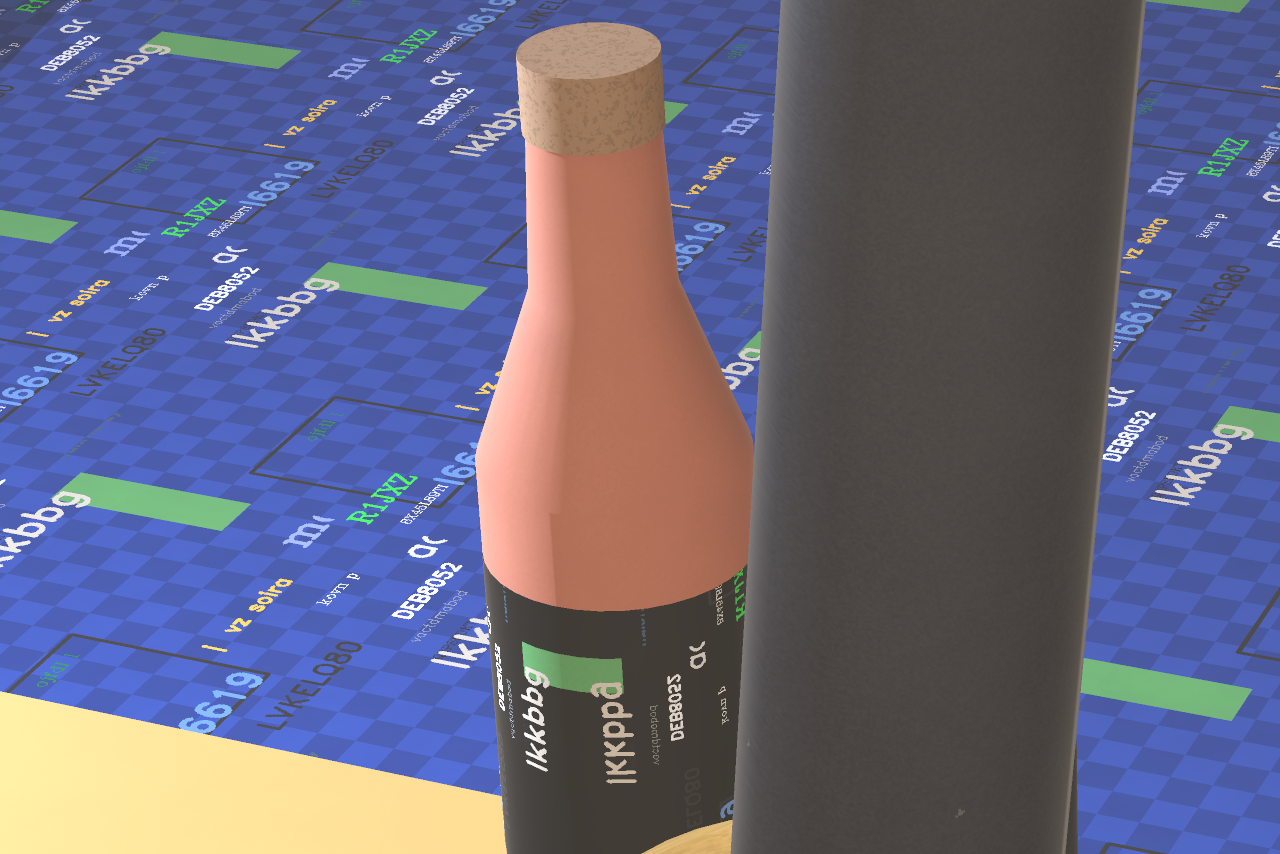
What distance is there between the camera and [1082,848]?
7.742 feet

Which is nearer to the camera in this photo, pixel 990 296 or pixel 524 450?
pixel 990 296

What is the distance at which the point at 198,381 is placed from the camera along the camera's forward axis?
289.2cm

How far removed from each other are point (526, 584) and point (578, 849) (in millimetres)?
65

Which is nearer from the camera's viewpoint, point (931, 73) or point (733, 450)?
point (931, 73)

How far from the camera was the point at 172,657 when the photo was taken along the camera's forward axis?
2.585m

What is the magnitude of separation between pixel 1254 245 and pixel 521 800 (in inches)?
80.11

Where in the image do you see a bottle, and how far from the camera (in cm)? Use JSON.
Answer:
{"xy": [610, 482], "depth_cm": 95.8}

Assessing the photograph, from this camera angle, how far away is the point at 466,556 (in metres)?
2.671

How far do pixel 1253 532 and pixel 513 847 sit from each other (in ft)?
5.487

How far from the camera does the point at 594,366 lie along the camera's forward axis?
3.132 ft

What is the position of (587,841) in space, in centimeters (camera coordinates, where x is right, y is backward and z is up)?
(-1.1, -99.8, -9.0)

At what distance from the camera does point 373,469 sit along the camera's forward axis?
2774mm

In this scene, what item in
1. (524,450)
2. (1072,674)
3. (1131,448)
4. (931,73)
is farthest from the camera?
(1131,448)

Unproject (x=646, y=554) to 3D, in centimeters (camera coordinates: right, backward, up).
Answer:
(0.1, -96.4, -2.7)

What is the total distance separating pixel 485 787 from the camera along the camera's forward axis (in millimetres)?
2444

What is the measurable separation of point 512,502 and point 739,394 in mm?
1871

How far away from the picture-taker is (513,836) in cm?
101.6
